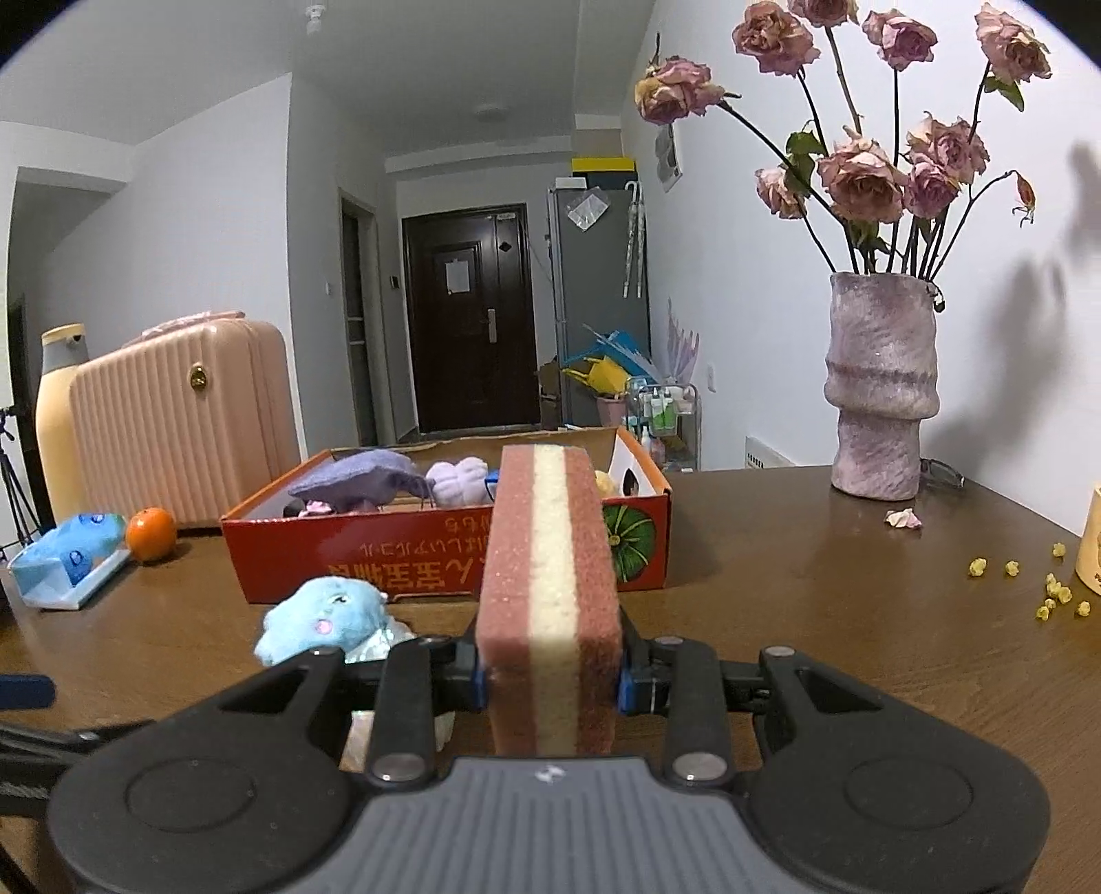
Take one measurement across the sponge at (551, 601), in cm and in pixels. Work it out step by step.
Physical size ≈ 2.9 cm
Edges: (480, 601), (618, 601)
Size in pixels = 618 - 480 = 138 px
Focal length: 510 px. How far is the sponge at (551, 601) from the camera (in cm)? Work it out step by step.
Distance = focal length * physical size / size in pixels = 510 * 2.9 / 138 = 10.7 cm
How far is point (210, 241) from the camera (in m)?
2.239
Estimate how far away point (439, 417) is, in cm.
491.1
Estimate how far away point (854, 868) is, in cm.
3.4
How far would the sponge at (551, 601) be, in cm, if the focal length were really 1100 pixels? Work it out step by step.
Distance = focal length * physical size / size in pixels = 1100 * 2.9 / 138 = 23.1 cm
